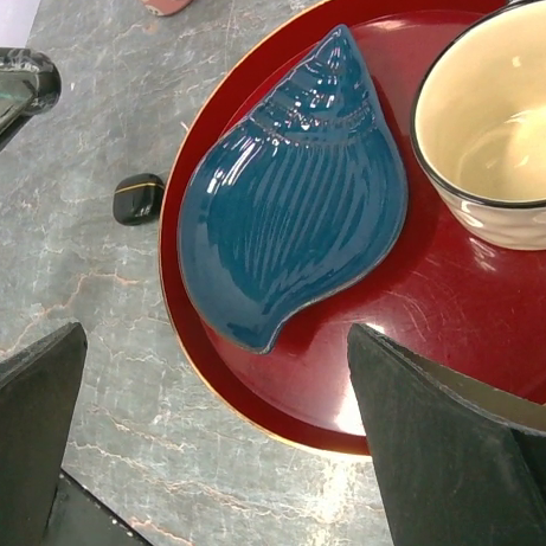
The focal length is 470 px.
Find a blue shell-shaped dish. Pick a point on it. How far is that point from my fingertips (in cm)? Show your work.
Where the fingertips would meet: pixel (215, 334), depth ≈ 14.9 cm
Blue shell-shaped dish: pixel (296, 200), depth ≈ 30.2 cm
Ahead = object depth − fingertip depth = 30.2 − 14.9 = 15.3 cm
Right of the fingertips ≈ 5.1 cm
Down from the fingertips ≈ -6.6 cm
Straight-line distance = √(ahead² + right² + down²) = √(15.3² + 5.1² + (-6.6)²) = 17.4 cm
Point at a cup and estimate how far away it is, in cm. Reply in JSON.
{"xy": [506, 129], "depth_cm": 24.4}
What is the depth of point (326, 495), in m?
0.28
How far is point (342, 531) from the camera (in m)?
0.27
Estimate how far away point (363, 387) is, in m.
0.13
